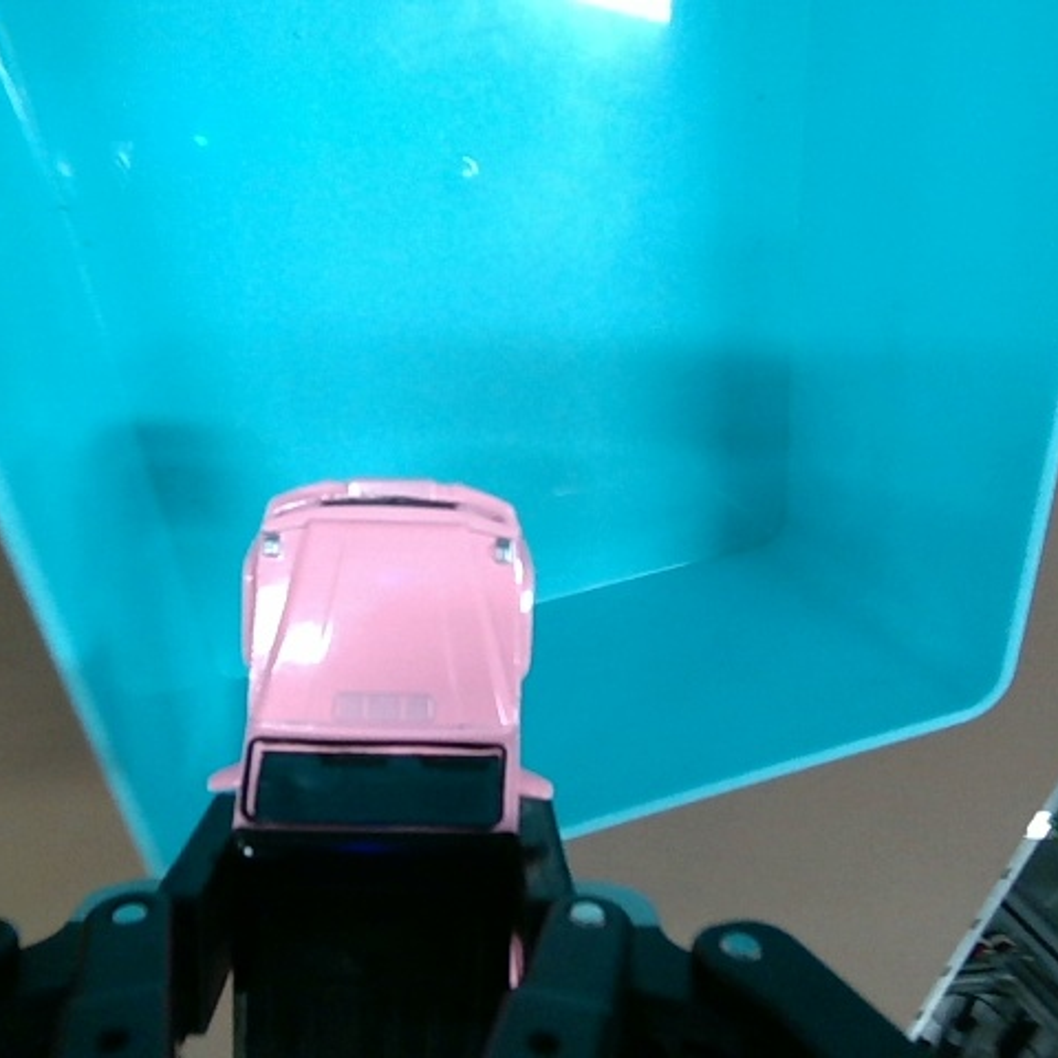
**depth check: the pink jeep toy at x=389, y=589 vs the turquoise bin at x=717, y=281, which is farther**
the turquoise bin

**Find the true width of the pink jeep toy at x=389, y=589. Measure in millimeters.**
approx. 49 mm

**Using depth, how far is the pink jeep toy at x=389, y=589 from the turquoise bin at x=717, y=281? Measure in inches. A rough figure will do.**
approx. 7 in

